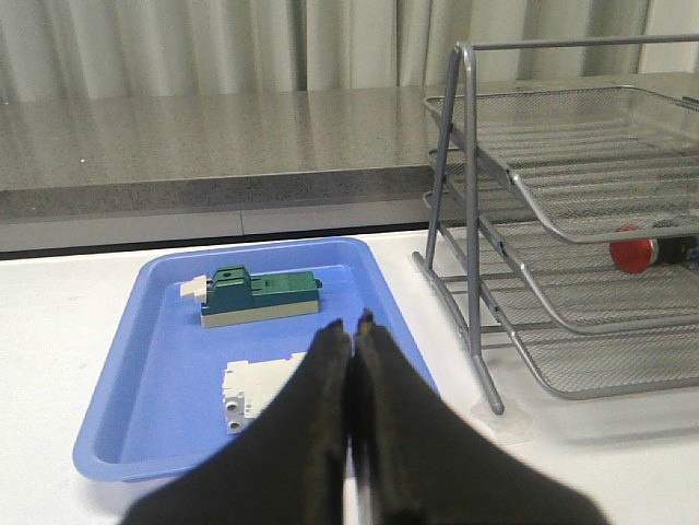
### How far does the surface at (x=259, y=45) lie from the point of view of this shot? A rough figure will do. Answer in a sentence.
The surface at (x=259, y=45) sits 1197 millimetres from the camera.

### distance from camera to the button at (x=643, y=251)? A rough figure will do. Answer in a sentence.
The camera is separated from the button at (x=643, y=251) by 408 millimetres.

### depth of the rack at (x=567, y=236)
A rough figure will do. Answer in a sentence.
The camera's distance to the rack at (x=567, y=236) comes out to 349 millimetres.

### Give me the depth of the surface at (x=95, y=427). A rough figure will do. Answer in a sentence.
Measured from the camera, the surface at (x=95, y=427) is 389 millimetres away.

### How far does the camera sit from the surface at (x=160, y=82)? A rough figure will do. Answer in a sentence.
The camera sees the surface at (x=160, y=82) at a depth of 1171 millimetres.

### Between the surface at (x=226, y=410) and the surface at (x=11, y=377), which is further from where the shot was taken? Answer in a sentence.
Between the surface at (x=226, y=410) and the surface at (x=11, y=377), the one that lies farther from the camera is the surface at (x=11, y=377).

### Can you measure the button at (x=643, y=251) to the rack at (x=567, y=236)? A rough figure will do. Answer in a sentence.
The segment joining the button at (x=643, y=251) and the rack at (x=567, y=236) has a length of 101 millimetres.

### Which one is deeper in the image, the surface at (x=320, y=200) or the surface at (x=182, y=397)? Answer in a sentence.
Of the pair the surface at (x=182, y=397) and the surface at (x=320, y=200), the one farther out is the surface at (x=320, y=200).

